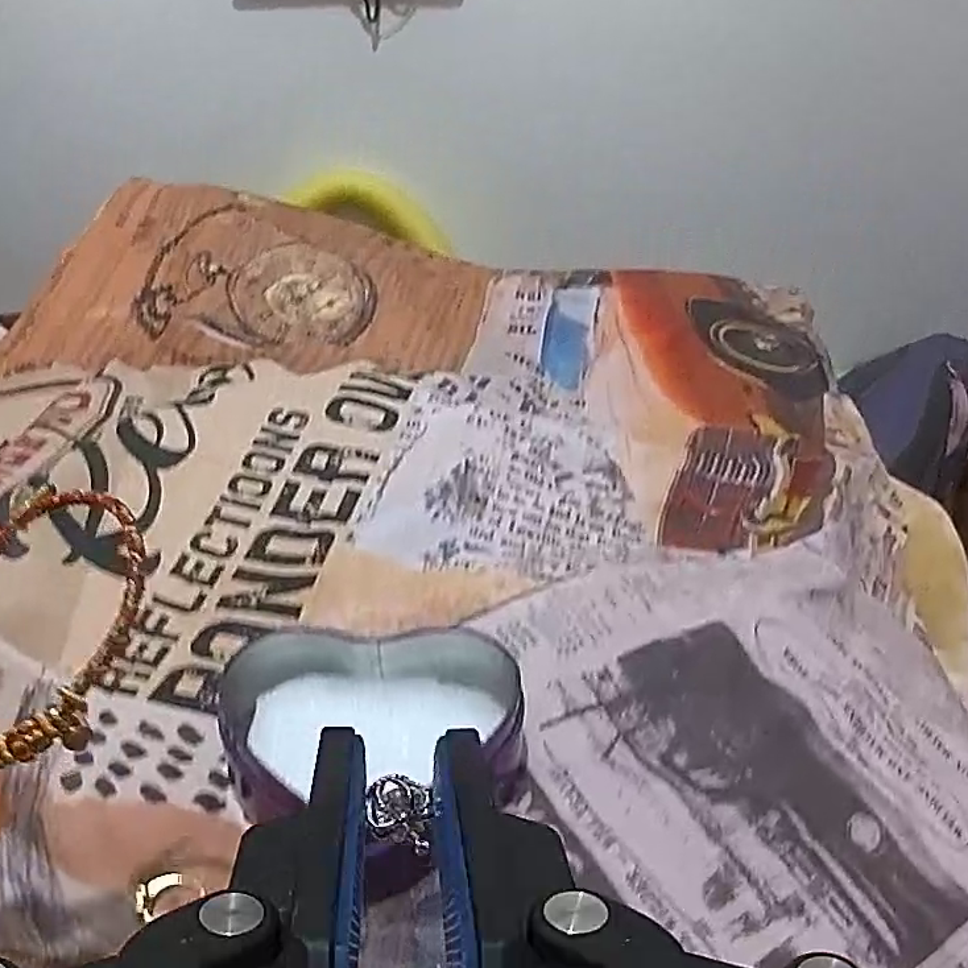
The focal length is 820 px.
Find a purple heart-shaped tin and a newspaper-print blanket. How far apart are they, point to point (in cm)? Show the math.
Purple heart-shaped tin: pixel (413, 687), depth: about 27.8 cm
Newspaper-print blanket: pixel (633, 479), depth: about 45.2 cm
Offset across the image: about 16.1 cm
Depth offset = 45.2 - 27.8 = 17.4 cm
Straight-line distance = sqrt(offset across the image^2 + depth offset^2) = sqrt(16.1^2 + 17.4^2) = 23.7 cm
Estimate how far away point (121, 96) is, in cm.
135.0
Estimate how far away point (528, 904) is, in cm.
8.2
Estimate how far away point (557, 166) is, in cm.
132.0
